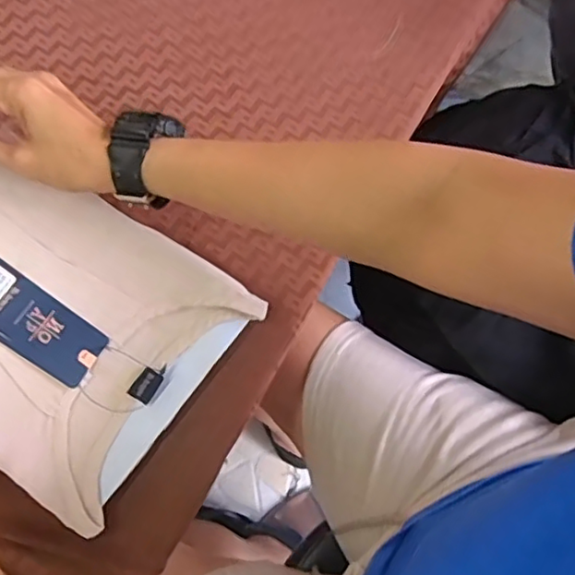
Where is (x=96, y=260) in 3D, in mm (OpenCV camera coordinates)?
(-151, -21, 482)

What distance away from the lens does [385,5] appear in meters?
0.618

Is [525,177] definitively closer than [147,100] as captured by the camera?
Yes

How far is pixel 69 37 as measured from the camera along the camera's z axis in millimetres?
579

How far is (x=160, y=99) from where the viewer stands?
56.3 centimetres

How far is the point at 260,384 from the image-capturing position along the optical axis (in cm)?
49.7

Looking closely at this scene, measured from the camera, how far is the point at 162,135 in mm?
435

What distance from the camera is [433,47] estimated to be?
60.7 cm

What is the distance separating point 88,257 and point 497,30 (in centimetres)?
97.8

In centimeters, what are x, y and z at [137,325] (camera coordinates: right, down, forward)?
(-11.6, 3.0, 47.3)

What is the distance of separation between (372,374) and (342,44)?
0.312 metres

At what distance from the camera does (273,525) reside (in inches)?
40.23

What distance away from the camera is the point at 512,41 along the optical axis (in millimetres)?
1185

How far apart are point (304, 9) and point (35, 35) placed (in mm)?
252

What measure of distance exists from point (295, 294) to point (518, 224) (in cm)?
23.2

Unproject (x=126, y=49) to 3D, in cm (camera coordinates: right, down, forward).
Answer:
(-14.9, -22.0, 57.9)

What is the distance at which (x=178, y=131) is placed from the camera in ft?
1.460

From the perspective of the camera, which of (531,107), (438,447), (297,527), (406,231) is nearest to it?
(406,231)

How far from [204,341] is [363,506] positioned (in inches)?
8.96

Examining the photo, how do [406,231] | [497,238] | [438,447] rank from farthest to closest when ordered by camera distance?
1. [438,447]
2. [406,231]
3. [497,238]

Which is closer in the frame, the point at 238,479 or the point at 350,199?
the point at 350,199

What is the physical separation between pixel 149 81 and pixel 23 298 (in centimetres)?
23.5

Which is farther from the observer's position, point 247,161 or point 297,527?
point 297,527
